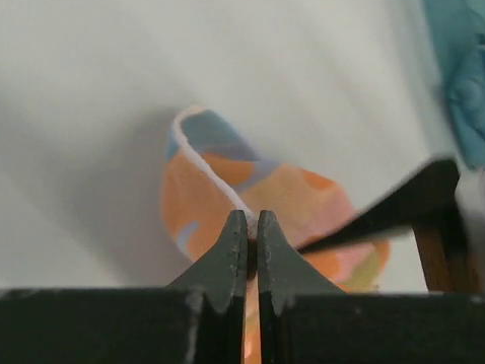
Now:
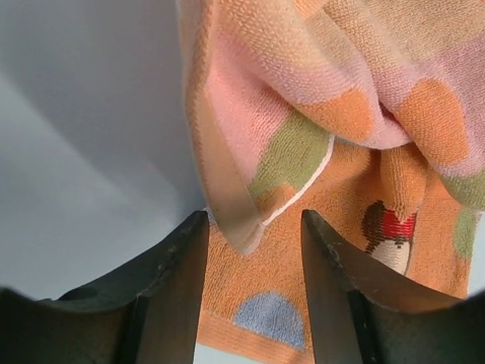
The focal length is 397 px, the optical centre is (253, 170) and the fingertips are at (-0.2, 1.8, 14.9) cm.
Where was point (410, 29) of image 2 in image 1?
[292, 214]
